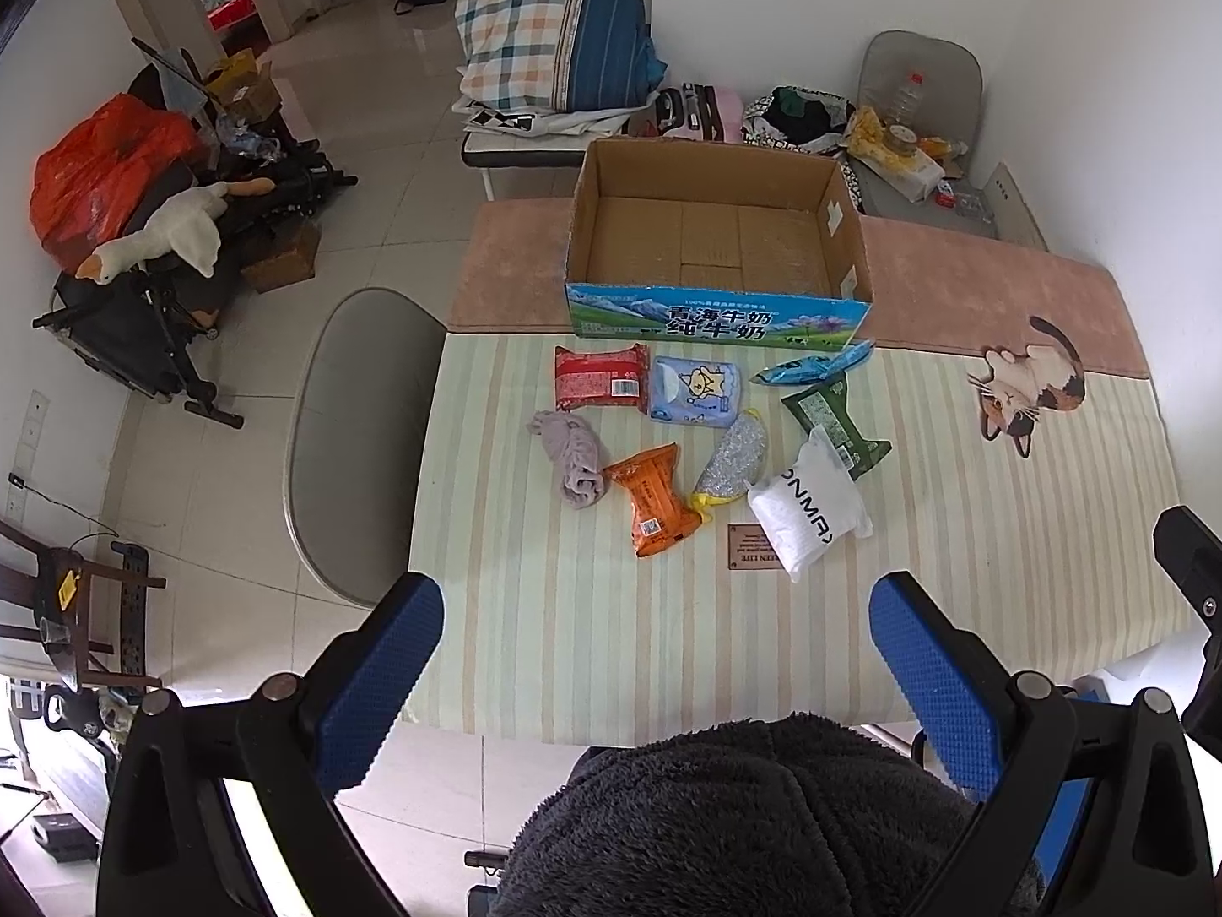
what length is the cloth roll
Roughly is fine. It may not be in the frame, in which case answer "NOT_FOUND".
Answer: ~11 cm
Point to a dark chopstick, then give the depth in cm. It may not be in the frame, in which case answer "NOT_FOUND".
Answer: NOT_FOUND
